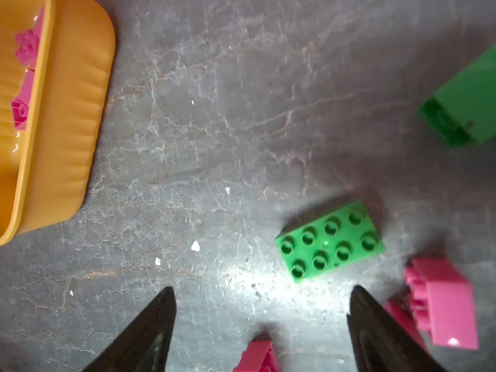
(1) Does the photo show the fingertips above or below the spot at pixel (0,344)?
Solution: Above
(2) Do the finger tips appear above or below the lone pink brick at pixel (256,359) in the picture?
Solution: Above
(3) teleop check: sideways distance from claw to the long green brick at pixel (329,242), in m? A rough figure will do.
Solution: 0.05 metres to the right
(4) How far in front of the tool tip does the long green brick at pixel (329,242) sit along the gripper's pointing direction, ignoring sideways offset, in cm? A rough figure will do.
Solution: 5 centimetres
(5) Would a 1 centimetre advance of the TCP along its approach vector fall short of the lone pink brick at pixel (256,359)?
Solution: Yes
